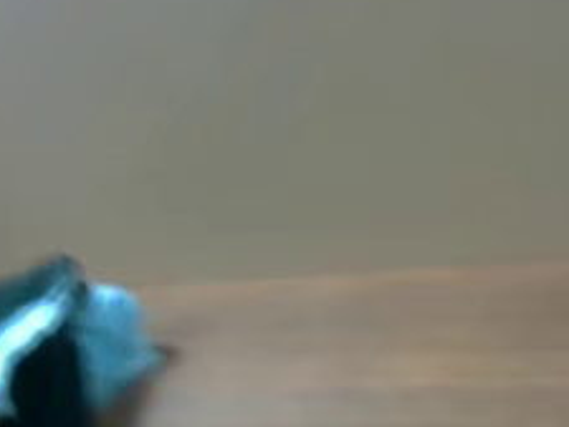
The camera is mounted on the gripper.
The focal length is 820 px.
Q1. how much farther is point (130,125) compared to point (352,357)
A1. About 18.8 cm

Q2. Please tell me the depth of point (137,342) as seen from the camera.
A2. About 68.4 cm

Q3. Distance from point (357,97) to point (147,347)?
A3. About 26.4 cm

Q4. Looking at this photo, what's the depth of point (544,127)?
A4. About 59.0 cm

Q5. Depth estimate for point (357,97), please.
A5. About 65.5 cm

Q6. Find the distance between point (474,140) and the camera.
A6. About 62.2 cm

